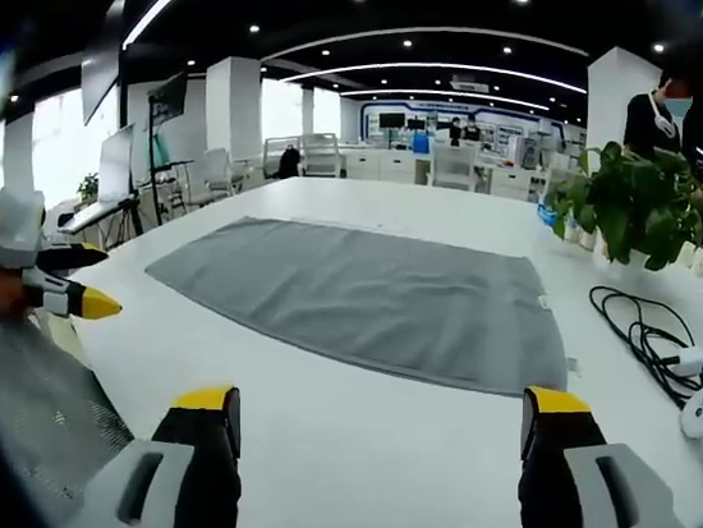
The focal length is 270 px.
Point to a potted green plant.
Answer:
(633, 203)

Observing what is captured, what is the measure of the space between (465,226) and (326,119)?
6.844 meters

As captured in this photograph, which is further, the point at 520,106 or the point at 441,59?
the point at 520,106

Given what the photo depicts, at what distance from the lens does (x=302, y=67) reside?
483.1 cm

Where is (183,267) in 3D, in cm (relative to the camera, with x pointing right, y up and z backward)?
(-32.6, -0.5, -45.0)

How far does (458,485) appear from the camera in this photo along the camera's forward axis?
0.437 ft

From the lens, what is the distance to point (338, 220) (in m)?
0.658

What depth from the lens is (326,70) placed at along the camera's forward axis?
5.036m

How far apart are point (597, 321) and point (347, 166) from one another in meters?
2.974

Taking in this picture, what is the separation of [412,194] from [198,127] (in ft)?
16.763

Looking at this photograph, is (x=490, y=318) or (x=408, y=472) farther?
(x=490, y=318)

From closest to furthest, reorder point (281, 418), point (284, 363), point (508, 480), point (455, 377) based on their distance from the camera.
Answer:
point (508, 480)
point (281, 418)
point (455, 377)
point (284, 363)

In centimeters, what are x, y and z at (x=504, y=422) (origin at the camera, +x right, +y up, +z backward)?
(12.8, -13.6, -17.4)

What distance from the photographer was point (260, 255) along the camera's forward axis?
485mm

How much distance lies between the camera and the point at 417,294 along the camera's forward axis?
0.357 meters

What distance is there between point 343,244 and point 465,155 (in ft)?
8.002

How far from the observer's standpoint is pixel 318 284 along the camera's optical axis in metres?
0.387

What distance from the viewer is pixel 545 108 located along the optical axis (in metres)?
4.651
